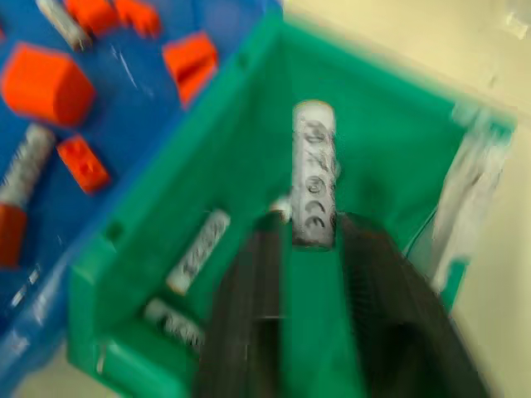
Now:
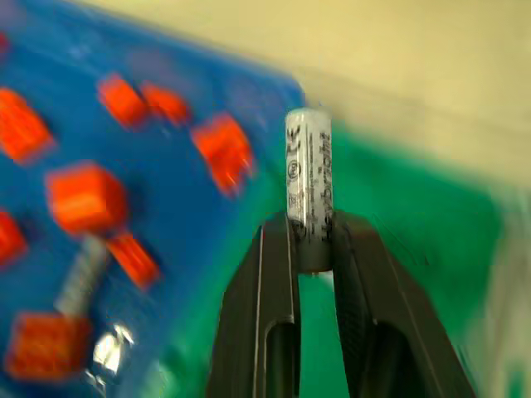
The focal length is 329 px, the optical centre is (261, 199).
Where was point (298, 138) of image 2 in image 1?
moved
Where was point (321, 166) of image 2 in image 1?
moved
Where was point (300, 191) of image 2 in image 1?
moved
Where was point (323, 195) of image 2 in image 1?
moved
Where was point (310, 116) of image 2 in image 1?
moved
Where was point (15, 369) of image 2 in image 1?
out of view
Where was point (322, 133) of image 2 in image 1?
moved
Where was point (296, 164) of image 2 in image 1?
moved
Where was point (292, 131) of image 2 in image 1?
moved
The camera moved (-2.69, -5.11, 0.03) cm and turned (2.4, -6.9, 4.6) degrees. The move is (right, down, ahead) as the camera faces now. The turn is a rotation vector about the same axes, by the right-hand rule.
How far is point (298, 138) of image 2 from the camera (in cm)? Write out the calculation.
Match in image 1: it moved, so can't triangulate
Depth ≈ 9.8 cm
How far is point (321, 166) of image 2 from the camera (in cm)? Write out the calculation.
Match in image 1: it moved, so can't triangulate
Depth ≈ 9.6 cm
